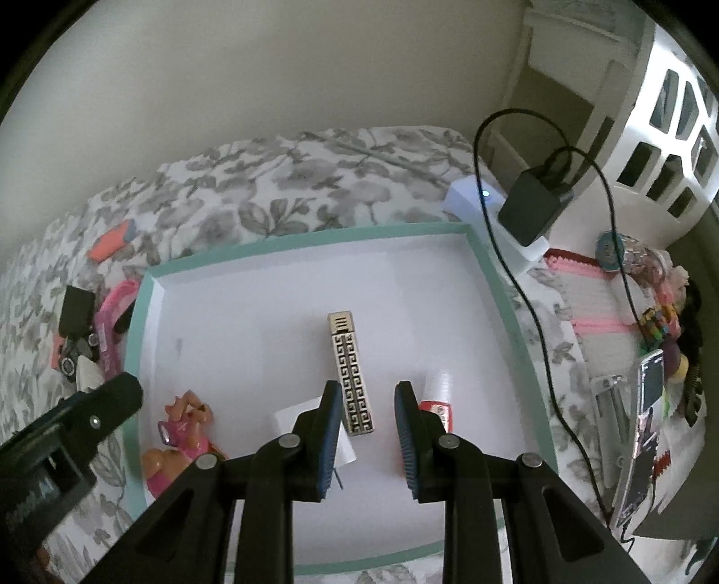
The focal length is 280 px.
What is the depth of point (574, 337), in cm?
21.6
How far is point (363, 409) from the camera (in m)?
0.158
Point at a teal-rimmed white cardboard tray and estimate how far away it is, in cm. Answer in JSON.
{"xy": [494, 287], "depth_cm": 20.4}
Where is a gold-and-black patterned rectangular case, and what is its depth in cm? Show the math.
Location: (353, 375)
Edge pixels: (340, 312), (361, 435)
Size in the image = √((361 − 340)² + (435 − 312)²) = 125 px
Physical size ≈ 8.1 cm
Depth = focal length × physical size / size in the image = 280 × 8.1 / 125 = 18.1 cm
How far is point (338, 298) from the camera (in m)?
0.214
